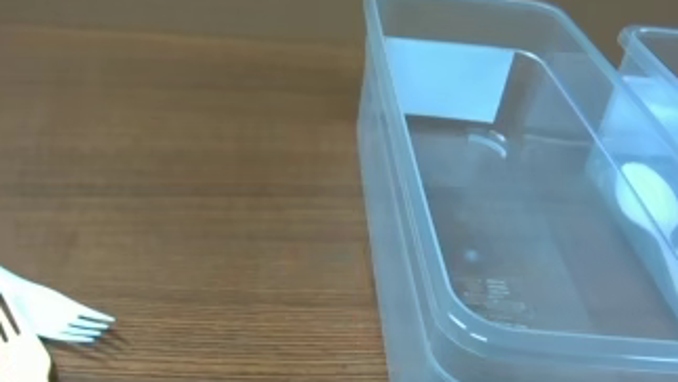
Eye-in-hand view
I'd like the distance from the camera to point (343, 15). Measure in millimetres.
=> 605 mm
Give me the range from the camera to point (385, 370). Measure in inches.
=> 12.4 in
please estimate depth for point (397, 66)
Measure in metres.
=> 0.480 m
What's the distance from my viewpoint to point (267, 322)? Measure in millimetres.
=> 331 mm
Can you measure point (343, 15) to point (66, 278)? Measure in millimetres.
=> 362 mm
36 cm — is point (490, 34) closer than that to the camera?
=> no
